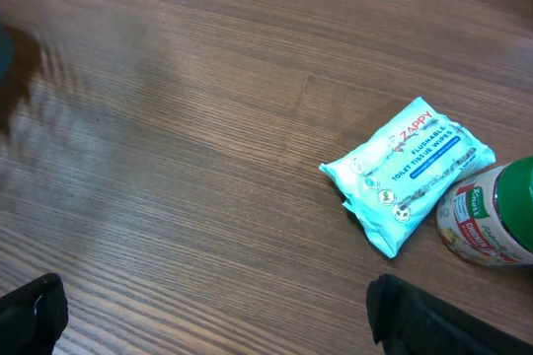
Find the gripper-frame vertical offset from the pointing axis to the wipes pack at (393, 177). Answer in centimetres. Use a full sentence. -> For the arm to point straight at the wipes pack at (393, 177), its up/down shift in the gripper frame is 3 centimetres down.
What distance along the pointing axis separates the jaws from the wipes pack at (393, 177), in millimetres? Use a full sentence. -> Moving straight along its axis, the tool tip reaches the level of the wipes pack at (393, 177) after 146 millimetres.
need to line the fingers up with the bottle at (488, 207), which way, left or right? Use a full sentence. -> Relative to the gripper, the bottle at (488, 207) is on the right.
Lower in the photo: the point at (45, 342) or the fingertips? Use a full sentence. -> In the photo, the point at (45, 342) appears lower than the fingertips.
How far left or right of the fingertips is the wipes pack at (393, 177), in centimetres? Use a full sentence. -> The side-to-side move that centers the gripper on the wipes pack at (393, 177) is 13 centimetres right.
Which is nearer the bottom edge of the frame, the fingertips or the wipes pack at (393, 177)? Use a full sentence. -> The fingertips are closer to the bottom edge than the wipes pack at (393, 177).
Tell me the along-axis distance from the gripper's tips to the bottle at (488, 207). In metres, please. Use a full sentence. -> For the fingertips to be even with the bottle at (488, 207), the arm must advance 0.11 metres.
